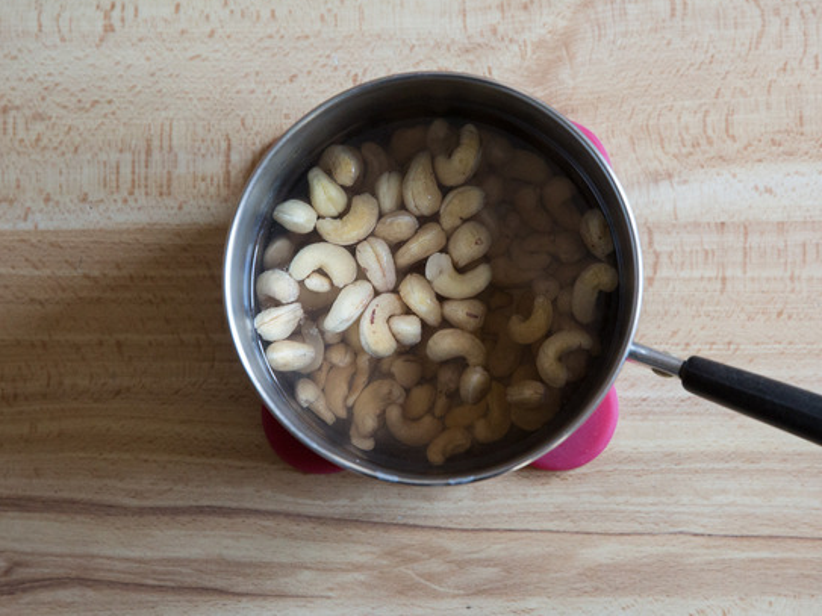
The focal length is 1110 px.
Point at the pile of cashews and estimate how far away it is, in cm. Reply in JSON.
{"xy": [433, 289], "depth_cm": 48.0}
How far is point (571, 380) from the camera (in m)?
0.471
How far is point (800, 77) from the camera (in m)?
0.537
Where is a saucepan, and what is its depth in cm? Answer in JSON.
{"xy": [616, 333], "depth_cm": 45.7}
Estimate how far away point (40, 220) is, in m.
0.531
